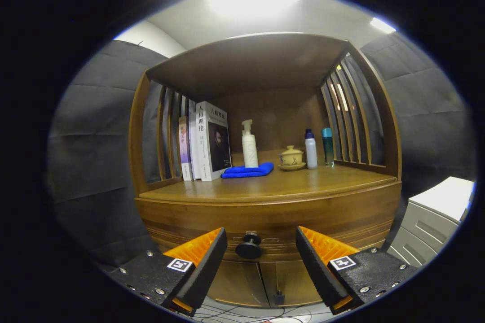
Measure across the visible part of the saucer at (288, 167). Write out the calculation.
Real size ≈ 7.7 cm
Edge pixels: (280, 168), (304, 165)
Size in pixels = √((304 - 280)² + (168 - 165)²) = 24 px
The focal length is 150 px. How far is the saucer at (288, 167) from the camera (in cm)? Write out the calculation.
Distance = focal length · real size / size in pixels = 150 · 7.7 / 24 = 48.1 cm
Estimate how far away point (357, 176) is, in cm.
25.7
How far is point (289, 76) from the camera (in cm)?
42.6
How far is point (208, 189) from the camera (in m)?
0.30
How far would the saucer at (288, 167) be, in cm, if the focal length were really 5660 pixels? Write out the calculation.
Distance = focal length · real size / size in pixels = 5660 · 7.7 / 24 = 1815.9 cm
